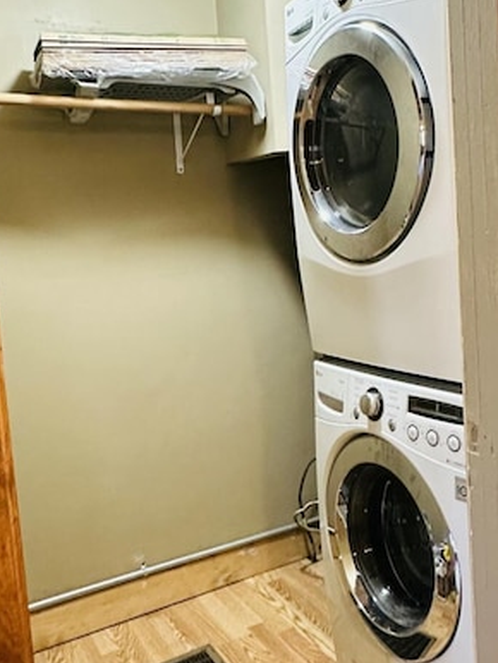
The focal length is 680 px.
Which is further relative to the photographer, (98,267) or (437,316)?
(98,267)

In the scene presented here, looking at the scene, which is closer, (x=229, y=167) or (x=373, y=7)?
(x=373, y=7)

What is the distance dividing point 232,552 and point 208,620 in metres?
0.28

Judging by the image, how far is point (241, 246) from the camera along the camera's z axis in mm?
2651

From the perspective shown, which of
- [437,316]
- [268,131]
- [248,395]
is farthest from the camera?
[248,395]

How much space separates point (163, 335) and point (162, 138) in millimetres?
720

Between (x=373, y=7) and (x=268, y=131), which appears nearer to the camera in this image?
(x=373, y=7)

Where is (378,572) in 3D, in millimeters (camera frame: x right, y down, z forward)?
(356, 642, 1844)

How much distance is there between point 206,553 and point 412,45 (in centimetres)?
203

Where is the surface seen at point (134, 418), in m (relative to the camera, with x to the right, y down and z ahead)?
(-0.40, 0.30, 2.55)

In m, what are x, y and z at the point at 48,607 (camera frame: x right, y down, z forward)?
(-0.66, 0.92, 2.48)

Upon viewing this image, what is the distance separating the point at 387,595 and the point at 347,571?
0.40 feet

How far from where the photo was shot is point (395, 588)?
1812mm

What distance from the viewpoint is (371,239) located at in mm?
1534

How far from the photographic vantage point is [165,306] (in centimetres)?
257

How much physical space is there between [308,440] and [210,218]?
999mm

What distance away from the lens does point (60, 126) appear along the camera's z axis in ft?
7.71

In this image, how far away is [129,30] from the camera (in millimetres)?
2419

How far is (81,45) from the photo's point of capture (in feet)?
6.80

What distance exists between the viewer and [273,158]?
2.53 meters

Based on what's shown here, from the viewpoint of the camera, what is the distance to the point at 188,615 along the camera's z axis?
8.45ft

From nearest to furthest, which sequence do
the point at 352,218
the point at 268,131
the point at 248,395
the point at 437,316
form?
the point at 437,316, the point at 352,218, the point at 268,131, the point at 248,395

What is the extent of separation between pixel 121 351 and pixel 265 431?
0.67m
